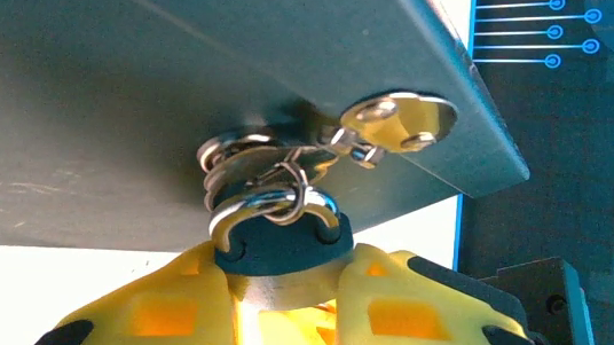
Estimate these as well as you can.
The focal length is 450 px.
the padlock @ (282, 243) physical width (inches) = 1
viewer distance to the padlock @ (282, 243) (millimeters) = 82
